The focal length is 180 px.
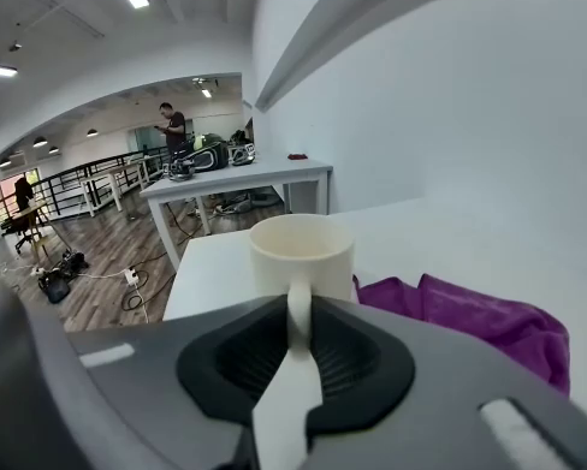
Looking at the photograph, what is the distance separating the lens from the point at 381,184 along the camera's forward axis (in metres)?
0.579

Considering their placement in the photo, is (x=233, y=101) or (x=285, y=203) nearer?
(x=285, y=203)

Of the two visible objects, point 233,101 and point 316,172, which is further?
point 233,101

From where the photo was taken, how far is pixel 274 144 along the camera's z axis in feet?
6.881

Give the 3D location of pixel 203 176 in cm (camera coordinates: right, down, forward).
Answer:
(-47.8, -30.0, 87.2)

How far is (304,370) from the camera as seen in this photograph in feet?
0.427

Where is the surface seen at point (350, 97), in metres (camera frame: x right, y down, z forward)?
(0.237, -0.564, 0.601)

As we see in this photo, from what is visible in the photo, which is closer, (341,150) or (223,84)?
(341,150)

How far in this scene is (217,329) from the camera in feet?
0.229

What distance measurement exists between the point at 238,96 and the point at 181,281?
5.018m

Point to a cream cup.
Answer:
(301, 255)

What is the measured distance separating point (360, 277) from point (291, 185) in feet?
5.183

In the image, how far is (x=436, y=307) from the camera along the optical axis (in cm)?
14.7

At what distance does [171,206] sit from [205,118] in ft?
8.817

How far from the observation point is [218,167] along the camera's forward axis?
3.356ft

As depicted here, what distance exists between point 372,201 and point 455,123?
1.321ft

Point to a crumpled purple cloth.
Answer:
(491,321)

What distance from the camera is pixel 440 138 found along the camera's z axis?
12.81 inches

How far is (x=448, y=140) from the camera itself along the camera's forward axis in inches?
12.13
